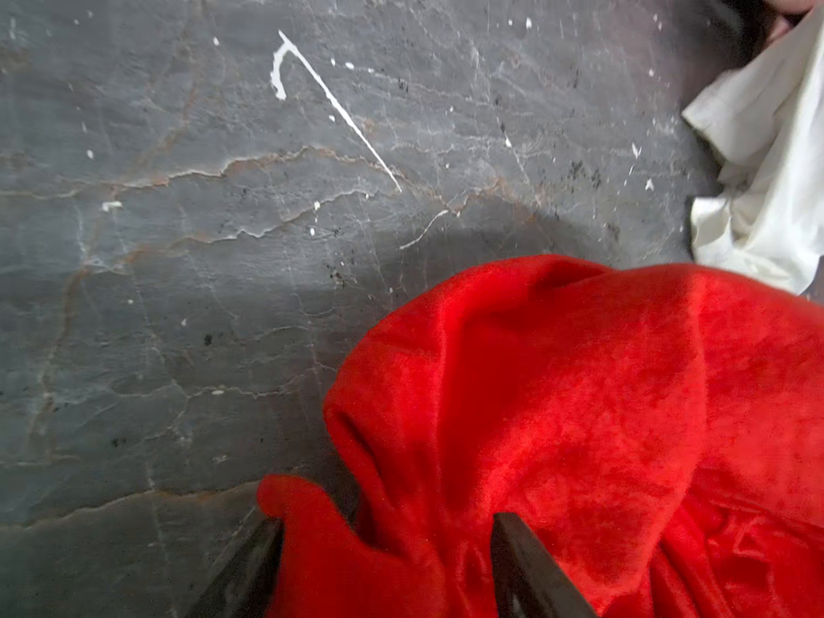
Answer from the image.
cloth (x, y):
(x=585, y=445)
